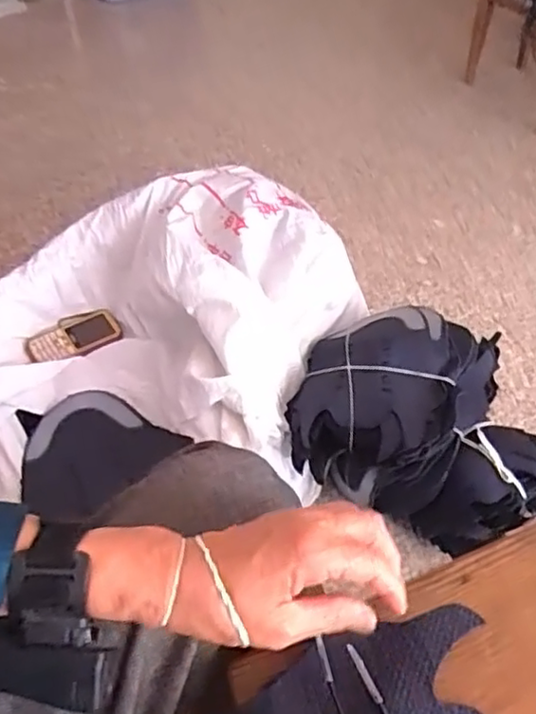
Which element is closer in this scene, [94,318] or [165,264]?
[165,264]

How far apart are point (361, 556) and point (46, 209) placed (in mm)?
1255

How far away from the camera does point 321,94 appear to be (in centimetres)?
139.6

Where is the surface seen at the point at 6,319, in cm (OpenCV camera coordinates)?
(-36.0, -5.4, 93.2)

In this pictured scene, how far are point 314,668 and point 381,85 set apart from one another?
4.071 ft

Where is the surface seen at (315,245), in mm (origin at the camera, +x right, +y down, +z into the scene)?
(69, -158, 890)

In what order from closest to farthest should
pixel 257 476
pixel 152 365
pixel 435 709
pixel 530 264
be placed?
pixel 435 709, pixel 257 476, pixel 152 365, pixel 530 264

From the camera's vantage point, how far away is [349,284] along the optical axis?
922mm

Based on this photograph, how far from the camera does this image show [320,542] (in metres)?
0.342

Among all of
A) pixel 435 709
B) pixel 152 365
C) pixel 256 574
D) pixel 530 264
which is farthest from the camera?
pixel 530 264

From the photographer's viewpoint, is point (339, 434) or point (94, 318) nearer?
point (339, 434)

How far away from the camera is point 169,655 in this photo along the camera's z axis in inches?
15.57

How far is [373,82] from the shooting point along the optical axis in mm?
1330

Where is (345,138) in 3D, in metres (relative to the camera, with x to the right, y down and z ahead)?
(0.173, -0.478, 1.370)

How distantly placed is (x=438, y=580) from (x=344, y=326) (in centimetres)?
52.4

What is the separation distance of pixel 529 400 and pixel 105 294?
27.80 inches

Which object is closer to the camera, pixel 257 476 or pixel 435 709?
pixel 435 709

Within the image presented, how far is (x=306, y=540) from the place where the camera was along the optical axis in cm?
33.9

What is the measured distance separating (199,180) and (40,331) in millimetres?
319

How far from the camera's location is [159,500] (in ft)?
1.425

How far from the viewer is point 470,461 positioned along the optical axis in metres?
0.851

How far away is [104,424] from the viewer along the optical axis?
886 millimetres

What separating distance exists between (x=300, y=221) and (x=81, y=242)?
0.322 m
